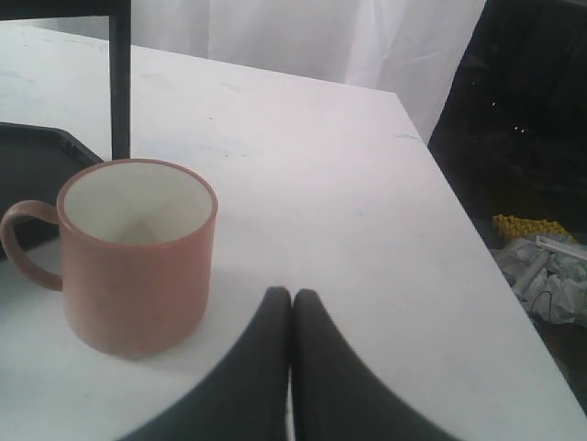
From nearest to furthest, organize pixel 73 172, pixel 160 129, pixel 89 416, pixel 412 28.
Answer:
pixel 89 416, pixel 73 172, pixel 160 129, pixel 412 28

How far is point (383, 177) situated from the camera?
19.91 inches

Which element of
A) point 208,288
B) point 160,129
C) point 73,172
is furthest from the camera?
point 160,129

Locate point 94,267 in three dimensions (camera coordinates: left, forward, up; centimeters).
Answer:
(10.0, 23.0, -3.4)

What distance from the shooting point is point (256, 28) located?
2.474 feet

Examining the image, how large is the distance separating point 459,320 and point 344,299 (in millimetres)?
89

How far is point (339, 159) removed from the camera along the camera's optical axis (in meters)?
0.522

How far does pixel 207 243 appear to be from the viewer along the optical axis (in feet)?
0.860

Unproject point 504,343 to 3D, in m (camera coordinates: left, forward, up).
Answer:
(-0.155, 0.334, -0.105)

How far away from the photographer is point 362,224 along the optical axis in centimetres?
42.5

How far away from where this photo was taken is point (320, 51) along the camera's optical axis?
76.9 cm

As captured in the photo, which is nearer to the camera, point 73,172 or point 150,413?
point 150,413

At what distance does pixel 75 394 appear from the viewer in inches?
9.72

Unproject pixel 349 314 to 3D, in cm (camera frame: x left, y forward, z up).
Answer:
(-4.2, 32.9, -8.3)

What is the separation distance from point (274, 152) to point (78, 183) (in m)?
0.283

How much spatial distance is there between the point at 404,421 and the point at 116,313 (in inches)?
8.63

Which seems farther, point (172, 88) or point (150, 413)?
point (172, 88)

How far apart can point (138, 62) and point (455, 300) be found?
54.2cm

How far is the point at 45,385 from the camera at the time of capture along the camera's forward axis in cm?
24.8

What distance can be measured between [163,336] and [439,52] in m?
0.647

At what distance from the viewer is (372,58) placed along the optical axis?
30.06 inches

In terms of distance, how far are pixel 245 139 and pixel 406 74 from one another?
1.229ft

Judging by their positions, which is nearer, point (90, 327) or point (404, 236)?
point (90, 327)
